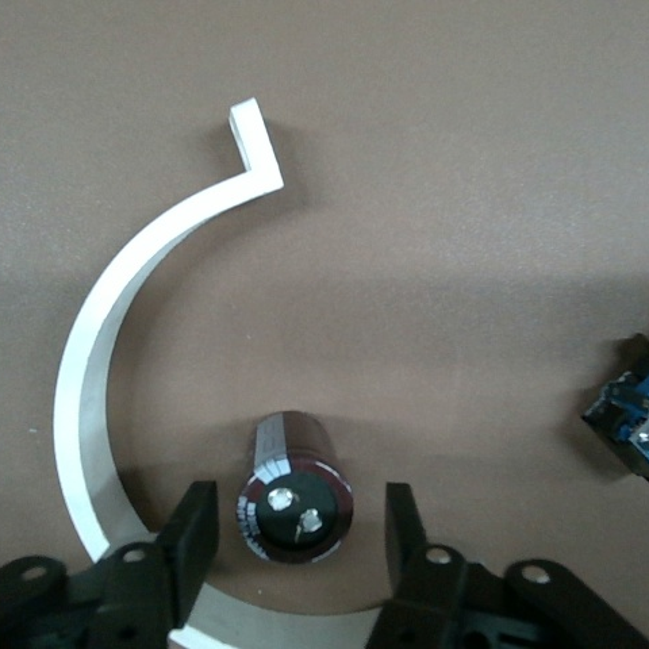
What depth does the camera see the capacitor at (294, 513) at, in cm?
13.4
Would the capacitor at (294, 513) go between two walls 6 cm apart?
Yes
